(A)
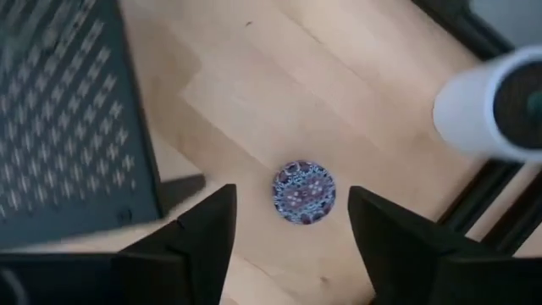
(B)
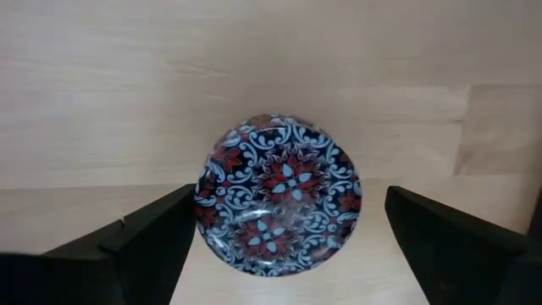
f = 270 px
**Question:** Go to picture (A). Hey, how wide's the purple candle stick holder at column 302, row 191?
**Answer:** 6.0 cm

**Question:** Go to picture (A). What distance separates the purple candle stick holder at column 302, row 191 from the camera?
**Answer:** 26.2 cm

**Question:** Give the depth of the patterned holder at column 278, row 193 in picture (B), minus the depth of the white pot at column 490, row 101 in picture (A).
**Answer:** -13.8 cm

